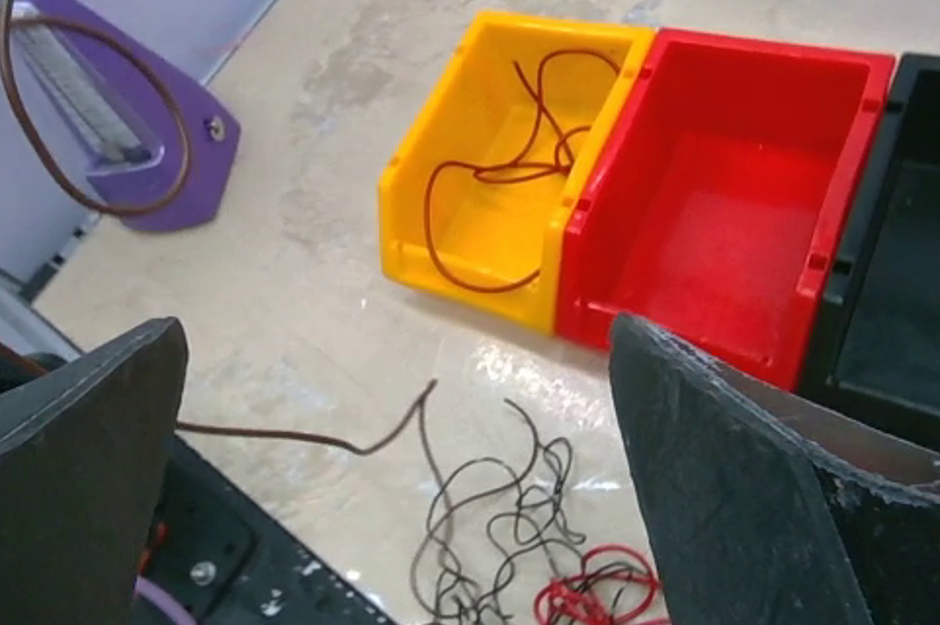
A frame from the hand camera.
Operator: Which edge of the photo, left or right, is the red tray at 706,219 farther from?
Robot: Left
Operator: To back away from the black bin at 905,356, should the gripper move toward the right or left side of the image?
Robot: Left
